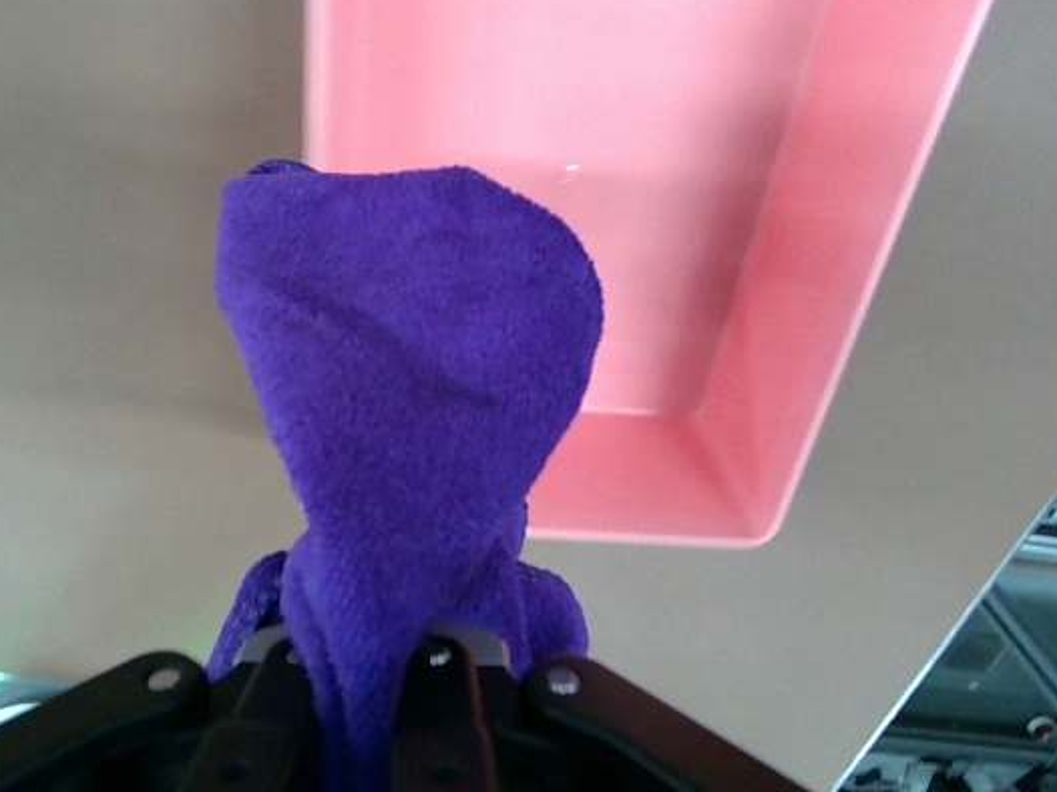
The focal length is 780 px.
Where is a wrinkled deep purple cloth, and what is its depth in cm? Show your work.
Position in the image: (412, 314)
Edges: (402, 679), (412, 172)
Apparent size = √((412 - 402)² + (679 - 172)²) = 507 px
Actual size ≈ 8.6 cm
Depth = focal length × actual size / apparent size = 780 × 8.6 / 507 = 13.2 cm
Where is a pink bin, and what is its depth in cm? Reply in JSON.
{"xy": [694, 37], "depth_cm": 37.2}
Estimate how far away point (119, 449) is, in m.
0.484
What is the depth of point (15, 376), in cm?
45.7
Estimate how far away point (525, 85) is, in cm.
38.0
